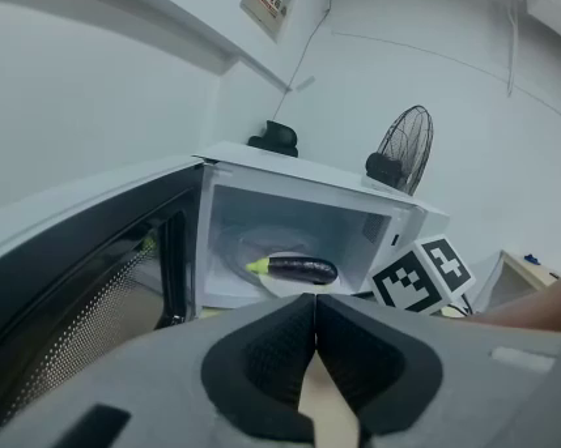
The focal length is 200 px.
Next: point (385, 120) or point (186, 97), which is closer to the camera?
Answer:
Point (186, 97)
In terms of distance from the camera, does point (154, 288) exceed point (425, 30)? (yes/no)
Answer:
No
Is point (149, 127) more than 430 millimetres from where the picture was taken? (yes/no)
Answer:
Yes
dist point (149, 127) to point (390, 183)? A rough figure will do.
Answer:
1304 millimetres
So how far away from us is point (390, 183) in this picture? A rough figure will do.
Answer:
993 millimetres
need distance point (481, 101) to point (186, 97)
A rough figure will do.
Answer:
2128 millimetres
Let me know the depth of point (481, 101). A rough figure will do.
Answer:
889 millimetres
